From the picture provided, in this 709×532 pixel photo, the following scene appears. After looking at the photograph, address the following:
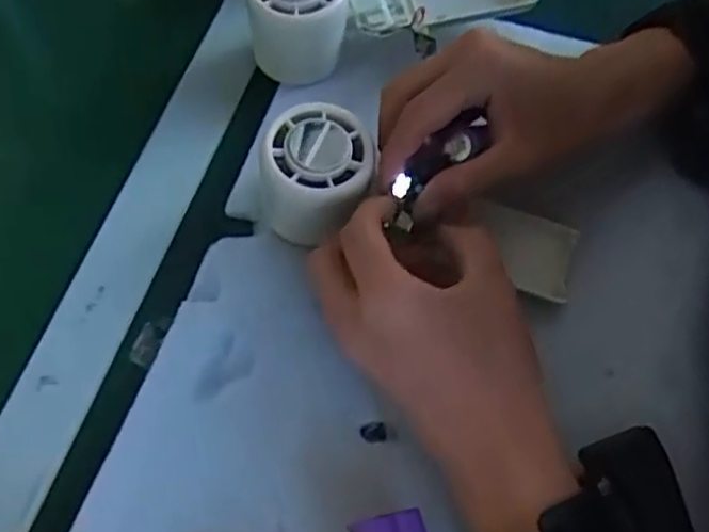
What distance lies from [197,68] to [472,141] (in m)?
0.20

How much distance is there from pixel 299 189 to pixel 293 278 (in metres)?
0.05

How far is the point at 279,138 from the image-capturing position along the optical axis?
1.133 feet

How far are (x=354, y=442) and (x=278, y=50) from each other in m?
0.22

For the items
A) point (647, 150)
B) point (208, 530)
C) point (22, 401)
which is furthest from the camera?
point (647, 150)

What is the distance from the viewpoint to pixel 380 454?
0.34m

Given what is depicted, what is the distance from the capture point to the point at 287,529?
1.054 ft

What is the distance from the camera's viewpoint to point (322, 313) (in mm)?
371

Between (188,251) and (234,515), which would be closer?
(234,515)

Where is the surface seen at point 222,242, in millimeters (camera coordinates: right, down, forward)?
(-71, -13, 377)

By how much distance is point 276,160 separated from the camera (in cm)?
34.4

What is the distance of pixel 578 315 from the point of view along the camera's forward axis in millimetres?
359

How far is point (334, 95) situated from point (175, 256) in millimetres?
136

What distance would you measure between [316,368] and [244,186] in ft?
0.36

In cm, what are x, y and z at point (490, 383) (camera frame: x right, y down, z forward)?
(5.4, 4.6, 28.5)

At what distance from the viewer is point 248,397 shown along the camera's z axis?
34.7 cm

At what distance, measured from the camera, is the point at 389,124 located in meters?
0.35

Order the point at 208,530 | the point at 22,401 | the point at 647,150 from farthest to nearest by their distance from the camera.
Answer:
1. the point at 647,150
2. the point at 22,401
3. the point at 208,530

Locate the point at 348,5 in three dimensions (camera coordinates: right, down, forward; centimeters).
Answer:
(-0.4, -14.4, 39.6)

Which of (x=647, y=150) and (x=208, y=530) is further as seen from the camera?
(x=647, y=150)

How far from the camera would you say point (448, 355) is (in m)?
0.28

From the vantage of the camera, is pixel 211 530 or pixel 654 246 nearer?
pixel 211 530

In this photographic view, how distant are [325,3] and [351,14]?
0.85 inches
